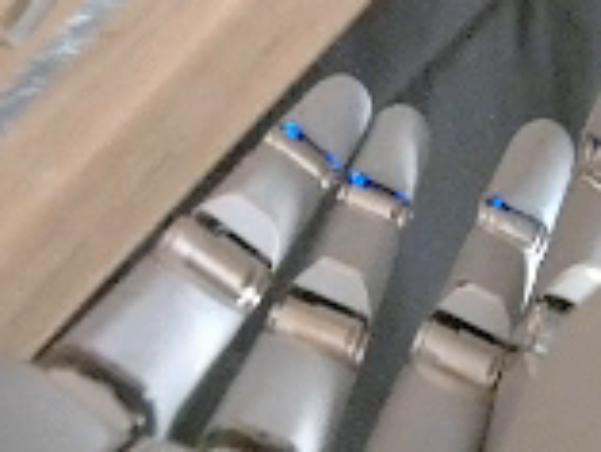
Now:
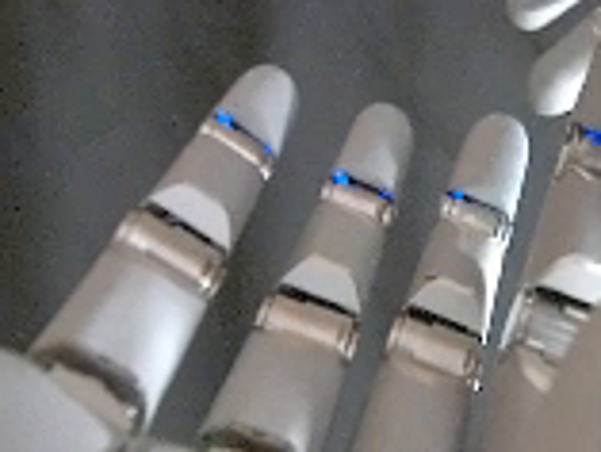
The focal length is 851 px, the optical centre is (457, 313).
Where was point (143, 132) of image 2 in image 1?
hidden
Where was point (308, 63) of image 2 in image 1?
out of view
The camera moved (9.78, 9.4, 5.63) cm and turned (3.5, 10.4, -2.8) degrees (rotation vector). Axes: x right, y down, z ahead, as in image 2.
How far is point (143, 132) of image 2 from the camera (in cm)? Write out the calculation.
Same point in image 1: hidden, so can't triangulate
Depth by eye ≈ 48.0 cm
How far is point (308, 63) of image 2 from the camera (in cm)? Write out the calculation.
Same point in image 1: out of view, so can't triangulate
Depth by eye ≈ 50.3 cm
